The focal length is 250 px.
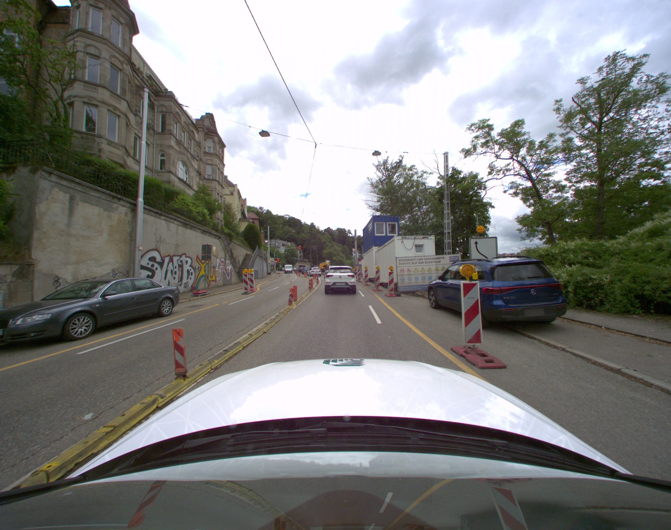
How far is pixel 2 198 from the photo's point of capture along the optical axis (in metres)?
7.18

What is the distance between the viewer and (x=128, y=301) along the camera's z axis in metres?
7.12

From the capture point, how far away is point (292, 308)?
914 cm

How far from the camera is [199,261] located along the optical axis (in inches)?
678

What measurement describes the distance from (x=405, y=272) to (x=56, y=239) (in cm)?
1497

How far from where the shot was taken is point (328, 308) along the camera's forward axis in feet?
29.6

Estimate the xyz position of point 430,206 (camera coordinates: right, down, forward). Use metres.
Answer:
(8.38, -5.21, 23.22)

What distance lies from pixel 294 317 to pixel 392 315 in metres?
3.02

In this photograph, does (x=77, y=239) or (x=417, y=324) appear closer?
(x=417, y=324)

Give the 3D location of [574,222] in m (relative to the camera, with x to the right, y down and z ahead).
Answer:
(14.70, -2.52, 15.79)

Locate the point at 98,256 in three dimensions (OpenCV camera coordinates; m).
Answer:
(-9.53, -0.27, 9.90)

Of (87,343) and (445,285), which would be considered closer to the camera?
(87,343)

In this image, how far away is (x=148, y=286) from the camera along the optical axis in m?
8.40

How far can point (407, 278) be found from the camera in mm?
13054

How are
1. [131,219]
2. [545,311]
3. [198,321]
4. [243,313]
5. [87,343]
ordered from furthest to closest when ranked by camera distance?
[131,219] > [243,313] > [198,321] > [87,343] > [545,311]

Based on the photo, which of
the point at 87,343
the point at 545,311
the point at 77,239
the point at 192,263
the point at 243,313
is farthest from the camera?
the point at 192,263

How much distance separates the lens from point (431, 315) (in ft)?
25.4

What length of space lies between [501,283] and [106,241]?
45.8 feet

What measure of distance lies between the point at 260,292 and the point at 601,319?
15.5 metres

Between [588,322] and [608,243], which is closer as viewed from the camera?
[588,322]

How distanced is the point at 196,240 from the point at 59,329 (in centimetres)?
1227

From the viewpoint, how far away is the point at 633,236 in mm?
8511

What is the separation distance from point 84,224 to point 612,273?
55.6 feet
